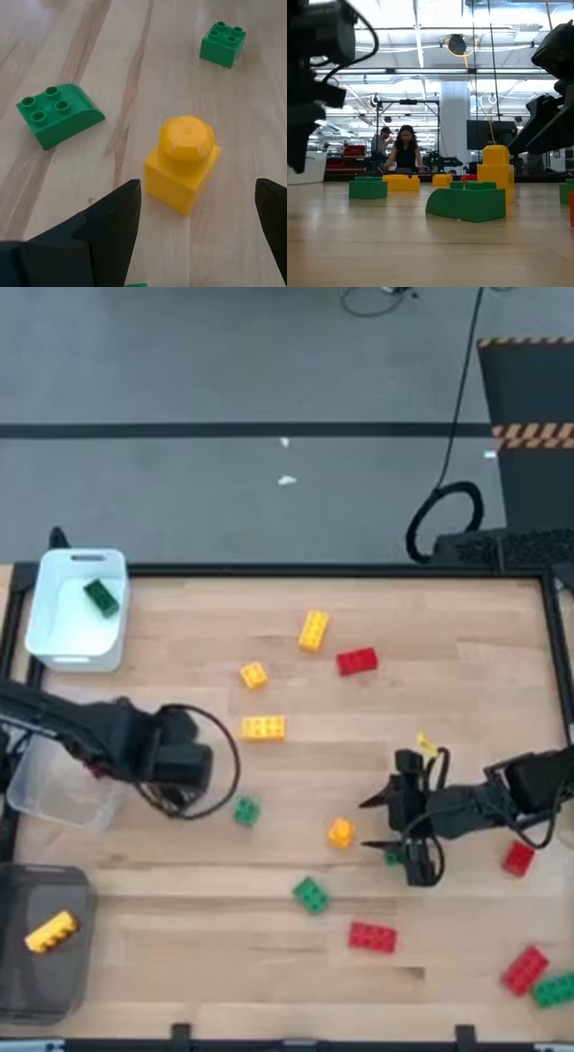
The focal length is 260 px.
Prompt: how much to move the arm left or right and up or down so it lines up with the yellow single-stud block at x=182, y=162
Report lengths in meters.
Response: 0.007 metres to the left and 0.011 metres up

